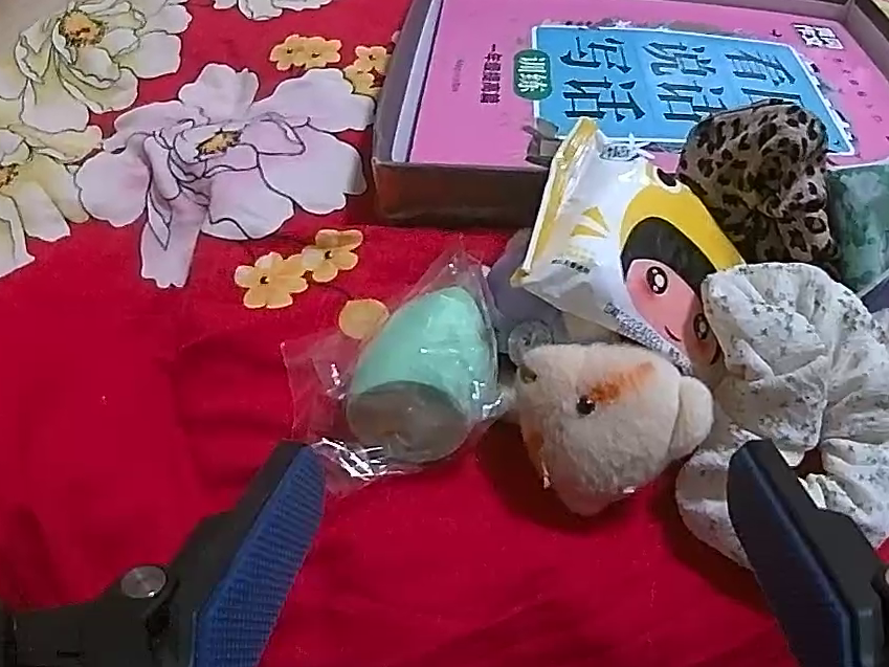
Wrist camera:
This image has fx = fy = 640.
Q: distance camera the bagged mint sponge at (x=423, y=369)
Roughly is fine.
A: 0.18 meters
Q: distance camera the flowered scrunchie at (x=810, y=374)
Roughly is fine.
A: 0.17 meters
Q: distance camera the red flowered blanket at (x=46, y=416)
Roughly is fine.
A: 0.19 meters
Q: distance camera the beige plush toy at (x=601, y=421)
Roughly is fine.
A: 0.18 meters
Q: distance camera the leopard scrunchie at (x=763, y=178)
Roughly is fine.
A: 0.21 meters
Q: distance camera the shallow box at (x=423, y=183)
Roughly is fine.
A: 0.24 meters
